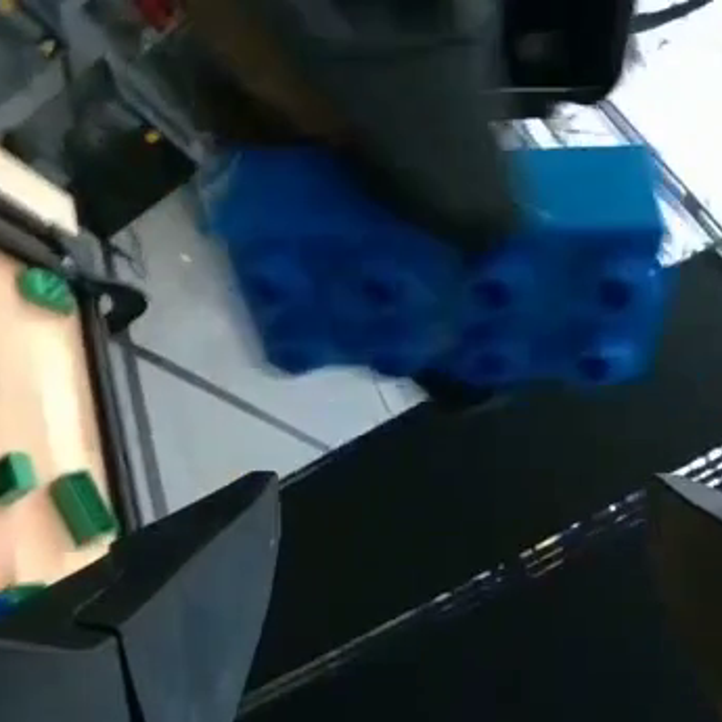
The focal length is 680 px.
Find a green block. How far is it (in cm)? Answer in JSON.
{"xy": [76, 494], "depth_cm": 60.1}
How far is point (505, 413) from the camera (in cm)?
158.3
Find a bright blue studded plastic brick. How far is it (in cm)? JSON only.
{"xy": [365, 294], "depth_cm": 11.0}
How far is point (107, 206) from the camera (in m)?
2.664
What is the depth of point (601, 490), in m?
1.387
